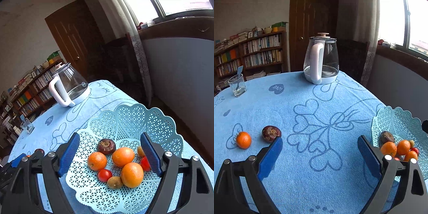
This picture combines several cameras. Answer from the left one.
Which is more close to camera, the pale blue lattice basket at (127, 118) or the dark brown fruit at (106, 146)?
The dark brown fruit.

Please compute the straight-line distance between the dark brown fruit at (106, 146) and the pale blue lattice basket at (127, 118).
3.1in.

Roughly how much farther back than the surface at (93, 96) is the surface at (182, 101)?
8.5in.

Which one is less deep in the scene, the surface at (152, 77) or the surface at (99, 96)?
The surface at (99, 96).

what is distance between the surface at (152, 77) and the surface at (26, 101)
96.0in.

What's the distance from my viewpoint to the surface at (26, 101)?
68.3in.

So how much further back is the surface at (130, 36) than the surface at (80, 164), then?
23.6in.

